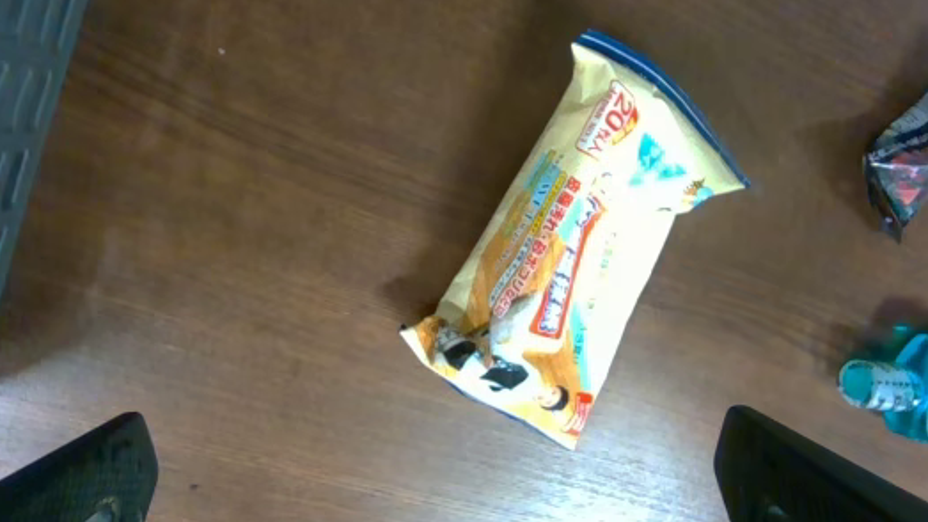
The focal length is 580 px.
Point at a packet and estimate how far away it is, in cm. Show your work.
Location: (629, 160)
Endpoints: (486, 404), (676, 88)
Size in pixels = √((676 − 486)² + (404 − 88)²) = 369 px
True size ≈ 19.8 cm
Depth = focal length × true size ÷ size in pixels = 580 × 19.8 ÷ 369 = 31.1 cm
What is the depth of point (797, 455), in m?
0.078
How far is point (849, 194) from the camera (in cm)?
38.0
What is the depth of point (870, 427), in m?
0.414
